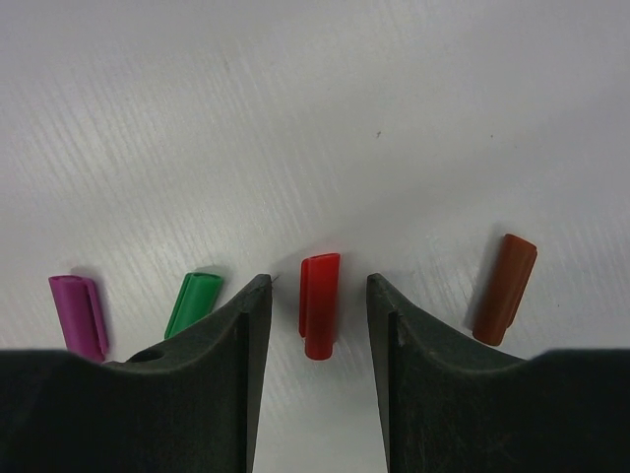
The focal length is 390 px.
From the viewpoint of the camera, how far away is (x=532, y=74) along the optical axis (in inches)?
5.29

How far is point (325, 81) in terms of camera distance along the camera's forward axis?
0.14 metres

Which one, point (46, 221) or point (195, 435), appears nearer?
point (195, 435)

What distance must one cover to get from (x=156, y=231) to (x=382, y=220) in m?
0.09

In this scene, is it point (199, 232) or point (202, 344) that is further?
point (199, 232)

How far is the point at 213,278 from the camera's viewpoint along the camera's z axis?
14.8 cm

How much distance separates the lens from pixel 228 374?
3.20 inches

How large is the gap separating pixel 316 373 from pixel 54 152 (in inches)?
5.36

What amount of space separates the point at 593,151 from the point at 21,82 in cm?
21.4

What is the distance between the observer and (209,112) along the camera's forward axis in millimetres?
143

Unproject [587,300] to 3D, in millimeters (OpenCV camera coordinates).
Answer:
(103, 23, 148)

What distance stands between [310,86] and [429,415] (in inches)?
4.57

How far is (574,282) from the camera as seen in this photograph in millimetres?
147

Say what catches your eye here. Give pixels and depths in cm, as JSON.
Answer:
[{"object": "green cap", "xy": [194, 304], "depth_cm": 14.8}, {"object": "red cap", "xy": [318, 307], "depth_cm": 14.7}]

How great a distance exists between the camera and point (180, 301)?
0.498 feet

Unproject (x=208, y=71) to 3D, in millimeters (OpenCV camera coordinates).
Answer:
(-41, -62, 140)

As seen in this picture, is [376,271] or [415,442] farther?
[376,271]

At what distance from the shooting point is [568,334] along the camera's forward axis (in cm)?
15.1
